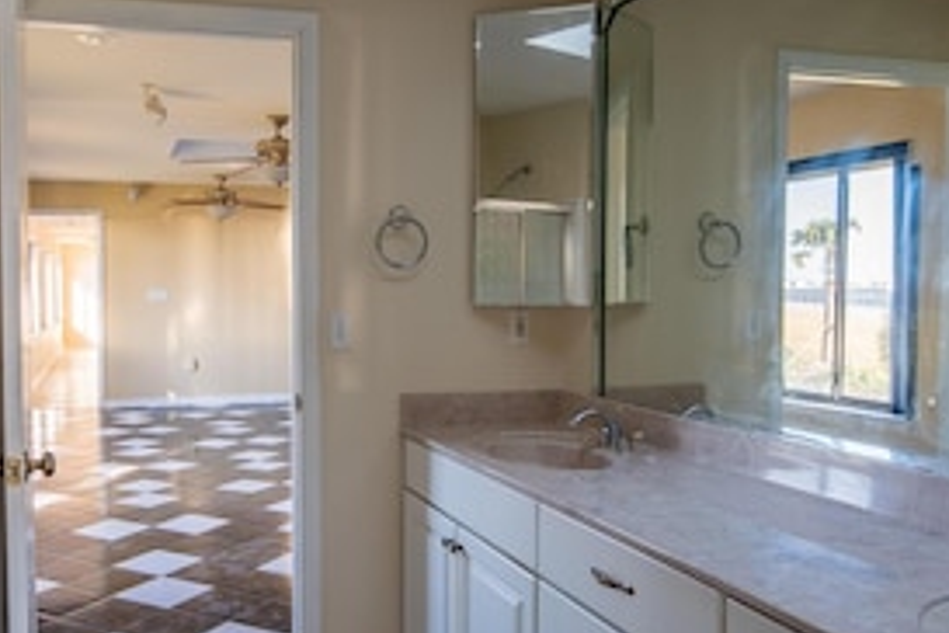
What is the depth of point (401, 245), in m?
2.717
